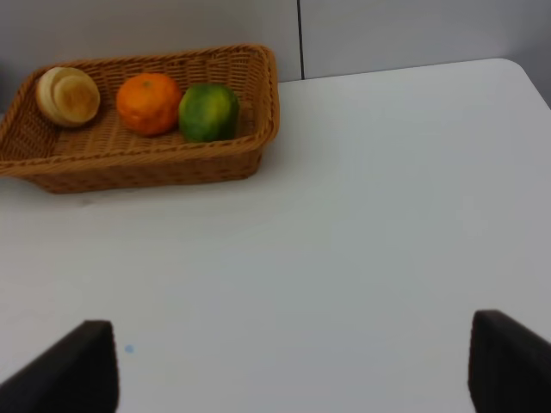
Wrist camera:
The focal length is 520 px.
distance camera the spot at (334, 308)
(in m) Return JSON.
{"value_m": 0.44}
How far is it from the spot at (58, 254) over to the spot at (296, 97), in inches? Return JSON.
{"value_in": 13}
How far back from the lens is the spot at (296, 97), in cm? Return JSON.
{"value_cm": 66}
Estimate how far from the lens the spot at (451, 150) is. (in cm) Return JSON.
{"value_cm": 56}
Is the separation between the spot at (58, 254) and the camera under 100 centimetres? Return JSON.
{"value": true}
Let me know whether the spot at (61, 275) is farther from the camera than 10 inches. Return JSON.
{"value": true}
